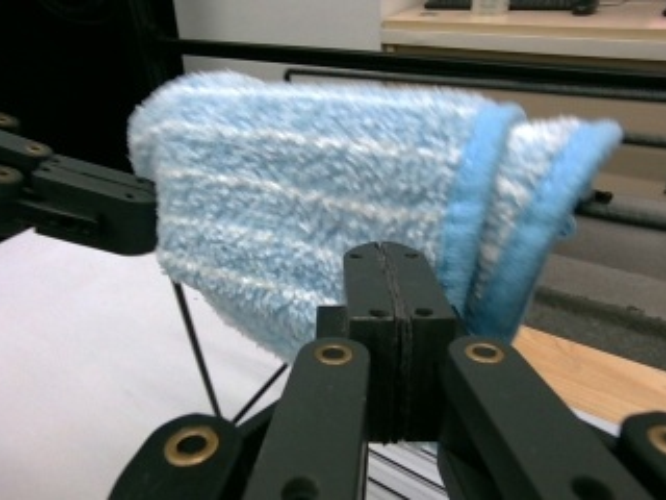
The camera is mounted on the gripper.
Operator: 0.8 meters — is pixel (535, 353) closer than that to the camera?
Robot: Yes
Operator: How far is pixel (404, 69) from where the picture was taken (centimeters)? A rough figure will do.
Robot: 104
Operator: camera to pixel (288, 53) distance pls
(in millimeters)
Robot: 1190
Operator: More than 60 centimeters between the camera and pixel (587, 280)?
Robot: Yes
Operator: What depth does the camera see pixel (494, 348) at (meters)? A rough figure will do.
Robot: 0.07
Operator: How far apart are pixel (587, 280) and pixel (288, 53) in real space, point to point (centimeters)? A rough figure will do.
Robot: 113
